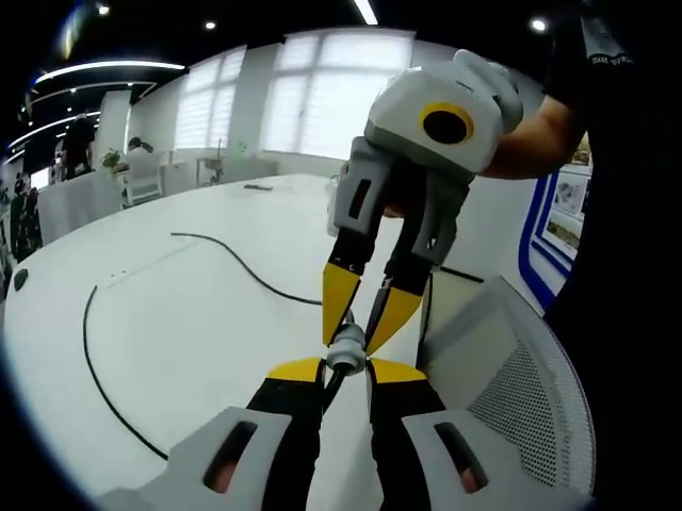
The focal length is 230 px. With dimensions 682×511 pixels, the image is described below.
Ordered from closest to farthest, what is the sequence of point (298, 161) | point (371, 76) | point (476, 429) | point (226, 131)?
point (476, 429), point (371, 76), point (298, 161), point (226, 131)

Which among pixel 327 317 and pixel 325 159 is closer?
pixel 327 317

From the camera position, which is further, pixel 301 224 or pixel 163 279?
pixel 301 224

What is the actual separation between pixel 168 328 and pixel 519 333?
47.9 cm

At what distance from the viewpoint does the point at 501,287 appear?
0.251 meters

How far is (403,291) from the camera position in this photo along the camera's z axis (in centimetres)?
13.4

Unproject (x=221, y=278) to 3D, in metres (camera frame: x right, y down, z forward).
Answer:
(-0.250, 0.041, 0.405)

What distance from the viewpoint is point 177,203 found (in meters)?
0.779

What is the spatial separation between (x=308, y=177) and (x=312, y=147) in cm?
81.8

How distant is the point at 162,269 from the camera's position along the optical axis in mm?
374

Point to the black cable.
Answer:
(333,385)

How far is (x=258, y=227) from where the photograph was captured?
68.0 cm

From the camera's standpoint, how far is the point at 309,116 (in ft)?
7.610

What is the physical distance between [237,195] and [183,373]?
3.262 ft

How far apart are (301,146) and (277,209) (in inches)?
79.14

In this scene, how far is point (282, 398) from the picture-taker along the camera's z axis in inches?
2.71

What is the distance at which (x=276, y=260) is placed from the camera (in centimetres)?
51.2

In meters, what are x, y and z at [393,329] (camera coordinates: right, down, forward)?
(0.030, 0.044, 0.133)
